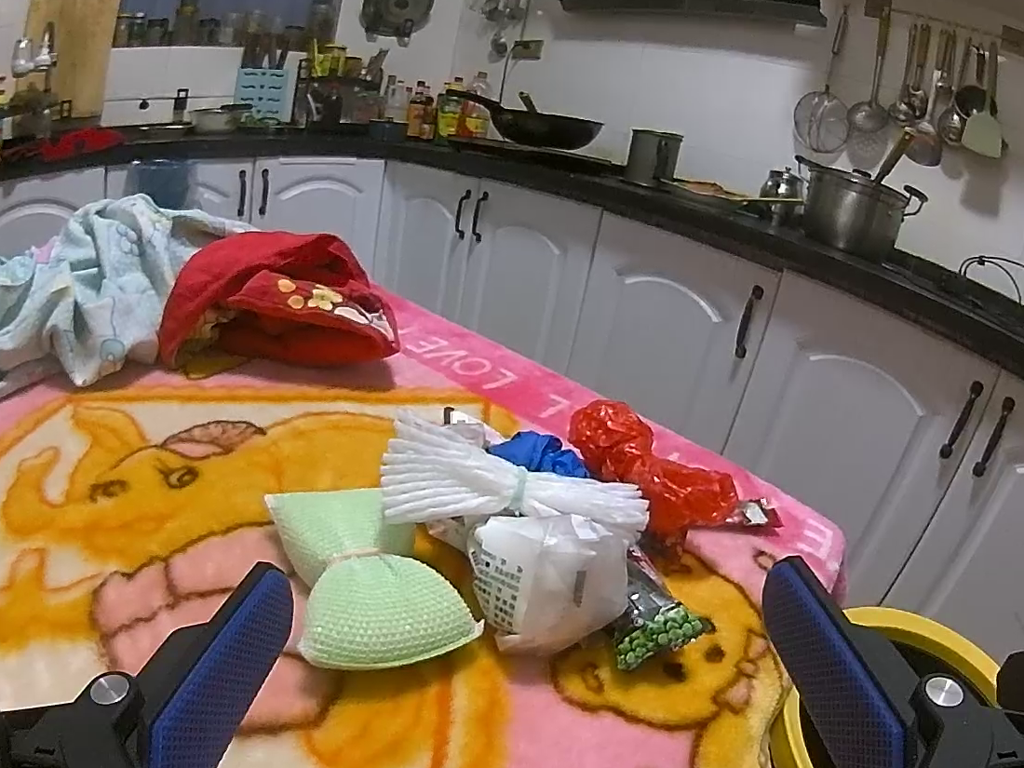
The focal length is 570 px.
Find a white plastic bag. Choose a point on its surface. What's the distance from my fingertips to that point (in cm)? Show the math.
Where the fingertips would meet: pixel (519, 564), depth: about 13.1 cm
White plastic bag: pixel (549, 587), depth: about 24.4 cm
Forward = object depth - fingertip depth = 24.4 - 13.1 = 11.3 cm
Right of the fingertips: about 1.3 cm
Down from the fingertips: about 4.1 cm
Straight-line distance = sqrt(forward^2 + right^2 + down^2) = sqrt(11.3^2 + 1.3^2 + 4.1^2) = 12.1 cm
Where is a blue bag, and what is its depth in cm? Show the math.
Location: (540, 452)
Opposite edges: (491, 445), (582, 458)
Size in pixels = sqrt((582 - 491)^2 + (458 - 445)^2) = 92 px
True size: about 5.6 cm
Distance from the camera = focal length * true size / size in pixels = 570 * 5.6 / 92 = 34.7 cm
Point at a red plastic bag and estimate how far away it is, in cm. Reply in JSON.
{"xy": [652, 466], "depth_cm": 35.0}
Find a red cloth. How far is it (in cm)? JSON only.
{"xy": [277, 308], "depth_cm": 45.0}
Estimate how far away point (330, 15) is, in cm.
168.2
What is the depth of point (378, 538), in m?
0.29
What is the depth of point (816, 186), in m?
1.00
